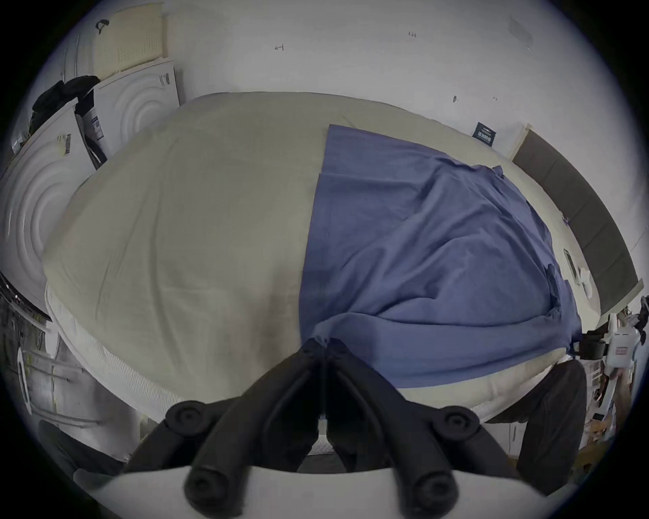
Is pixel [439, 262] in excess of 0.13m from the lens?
Yes
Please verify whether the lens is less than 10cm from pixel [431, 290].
No
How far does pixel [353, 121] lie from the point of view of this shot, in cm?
42.2cm
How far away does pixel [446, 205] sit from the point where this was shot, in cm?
24.1cm
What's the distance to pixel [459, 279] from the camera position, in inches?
7.3in
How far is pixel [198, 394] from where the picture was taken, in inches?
4.2in
